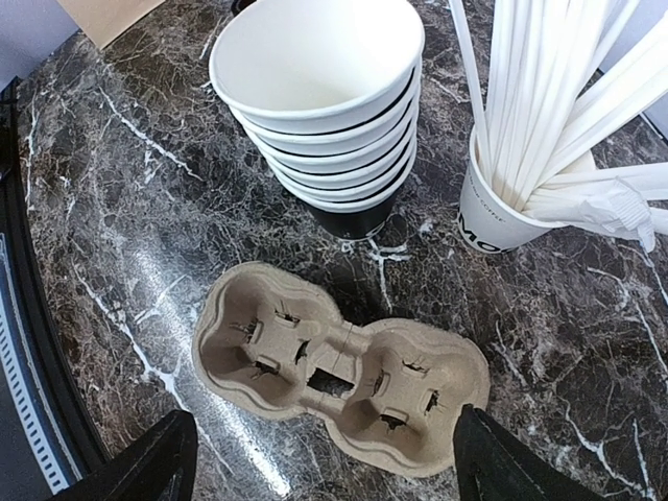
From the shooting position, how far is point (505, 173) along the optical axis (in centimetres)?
21.3

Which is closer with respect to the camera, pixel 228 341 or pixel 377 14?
pixel 377 14

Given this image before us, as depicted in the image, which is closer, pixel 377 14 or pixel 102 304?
pixel 377 14

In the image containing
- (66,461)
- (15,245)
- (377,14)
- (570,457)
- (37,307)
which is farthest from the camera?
(15,245)

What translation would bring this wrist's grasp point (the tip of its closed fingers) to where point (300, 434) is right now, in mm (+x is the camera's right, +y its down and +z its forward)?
(-20, 97, 170)

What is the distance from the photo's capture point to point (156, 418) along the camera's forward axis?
281 mm

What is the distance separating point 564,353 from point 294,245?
0.25 m

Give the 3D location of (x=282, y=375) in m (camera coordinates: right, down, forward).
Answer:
(-0.034, 0.100, 0.276)

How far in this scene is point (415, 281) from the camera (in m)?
0.28

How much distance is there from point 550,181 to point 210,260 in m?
0.28

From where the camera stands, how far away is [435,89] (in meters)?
0.33

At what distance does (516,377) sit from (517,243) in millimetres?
111

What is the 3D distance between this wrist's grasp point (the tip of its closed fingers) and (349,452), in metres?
0.15

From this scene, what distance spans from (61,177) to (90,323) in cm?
21.2

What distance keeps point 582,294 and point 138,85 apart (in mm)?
564

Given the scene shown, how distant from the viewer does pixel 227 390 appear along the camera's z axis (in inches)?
9.35

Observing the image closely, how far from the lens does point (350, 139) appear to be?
13.6 cm

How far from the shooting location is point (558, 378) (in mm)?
244

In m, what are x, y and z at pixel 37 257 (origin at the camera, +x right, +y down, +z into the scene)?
(-0.363, 0.008, 0.352)

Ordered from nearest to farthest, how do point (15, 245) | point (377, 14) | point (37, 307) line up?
point (377, 14) → point (37, 307) → point (15, 245)

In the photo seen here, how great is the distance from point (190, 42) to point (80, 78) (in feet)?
0.69

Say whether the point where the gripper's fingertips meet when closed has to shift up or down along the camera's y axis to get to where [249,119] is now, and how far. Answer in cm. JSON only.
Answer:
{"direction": "up", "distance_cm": 10.3}

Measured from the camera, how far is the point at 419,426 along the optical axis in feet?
0.82

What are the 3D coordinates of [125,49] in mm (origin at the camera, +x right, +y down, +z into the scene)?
(-308, -312, 435)

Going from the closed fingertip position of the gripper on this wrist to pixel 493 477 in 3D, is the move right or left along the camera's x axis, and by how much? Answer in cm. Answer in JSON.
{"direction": "right", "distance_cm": 4.2}

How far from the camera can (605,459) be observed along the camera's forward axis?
214 mm
